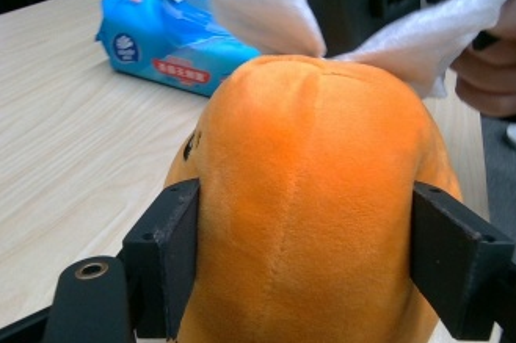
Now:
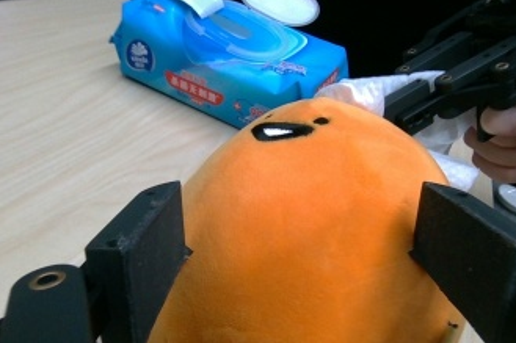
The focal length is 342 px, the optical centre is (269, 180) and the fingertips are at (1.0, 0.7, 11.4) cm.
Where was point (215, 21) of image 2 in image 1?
[191, 3]
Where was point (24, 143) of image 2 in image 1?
[35, 145]
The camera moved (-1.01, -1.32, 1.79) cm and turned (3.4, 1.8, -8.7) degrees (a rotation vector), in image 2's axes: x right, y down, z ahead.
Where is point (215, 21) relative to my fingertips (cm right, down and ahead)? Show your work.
Match in image 1: (191, 3)
Lens distortion: small
Corrected for the turn = (191, 3) rotated by (-3.4, -1.8, 8.7) degrees = (208, 17)
Shift in x = 208 - 215 = -7 px, too small to triangulate
Depth ≈ 31.0 cm
Right of the camera ≈ -4.9 cm
Down from the camera ≈ -14.6 cm
Offset = (right, down, depth) - fingertips = (-4.9, -14.6, 31.0) - (1.0, 0.7, 11.4) = (-5.9, -15.3, 19.6) cm
Between the fingers? no
